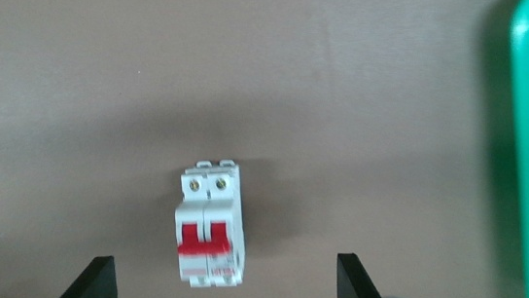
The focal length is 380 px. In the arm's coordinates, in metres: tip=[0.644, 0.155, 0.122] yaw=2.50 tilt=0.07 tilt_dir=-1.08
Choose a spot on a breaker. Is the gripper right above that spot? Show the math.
Breaker: at (208, 214)
Where the gripper would land: (244, 194)
Offset right in the image ≈ -0.019 m
Offset up in the image ≈ 0.000 m
Image right, in the arm's axes = (cos(yaw), sin(yaw)) = (cos(2.50), sin(2.50)) = (-0.801, 0.598)
Image up, in the arm's axes = (-sin(yaw), cos(yaw)) = (-0.598, -0.801)
Move = offset right × image right + offset up × image up = -0.019 × (-0.801, 0.598) + 0.000 × (-0.598, -0.801) = (0.015, -0.011) m
Goal = tip + move = (0.644, 0.155) + (0.015, -0.011) = (0.659, 0.144) m
Distance to move = √(0.015² + (-0.011)²) = 0.019 m
Lined up (within 0.02 m)? 0.019 < 0.02, so yes
